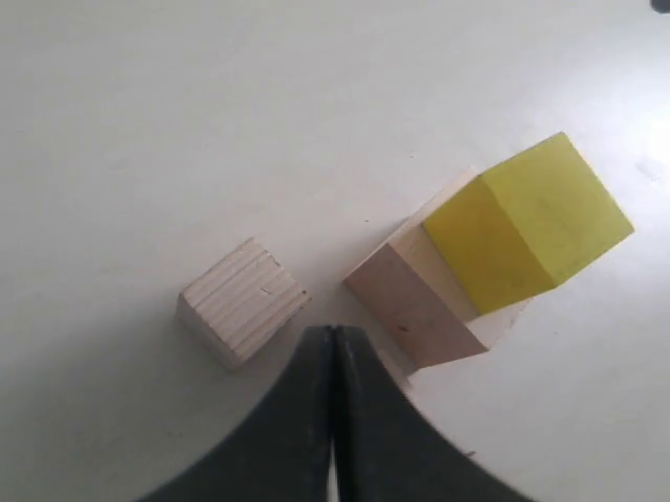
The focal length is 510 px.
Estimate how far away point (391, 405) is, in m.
0.083
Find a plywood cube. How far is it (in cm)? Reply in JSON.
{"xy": [236, 305], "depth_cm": 26.5}
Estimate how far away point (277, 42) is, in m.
0.400
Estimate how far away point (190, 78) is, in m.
0.365
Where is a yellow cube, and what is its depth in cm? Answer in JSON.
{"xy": [538, 217], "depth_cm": 22.8}
